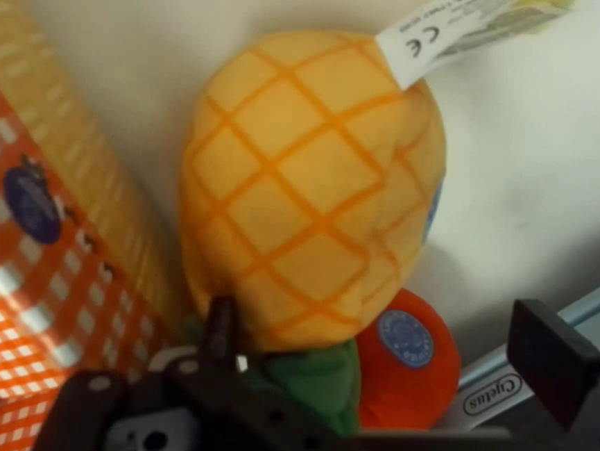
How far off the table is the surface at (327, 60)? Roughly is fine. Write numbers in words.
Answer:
five centimetres
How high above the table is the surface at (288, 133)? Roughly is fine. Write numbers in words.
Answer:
six centimetres
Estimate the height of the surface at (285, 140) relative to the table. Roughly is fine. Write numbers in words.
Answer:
six centimetres
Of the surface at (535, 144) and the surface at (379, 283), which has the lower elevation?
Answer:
the surface at (535, 144)
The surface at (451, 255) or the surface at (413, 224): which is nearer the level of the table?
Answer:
the surface at (451, 255)
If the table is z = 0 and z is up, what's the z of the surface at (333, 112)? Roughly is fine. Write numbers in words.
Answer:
six centimetres
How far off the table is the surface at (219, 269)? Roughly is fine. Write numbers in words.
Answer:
six centimetres
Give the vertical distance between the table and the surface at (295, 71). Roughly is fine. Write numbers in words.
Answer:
five centimetres
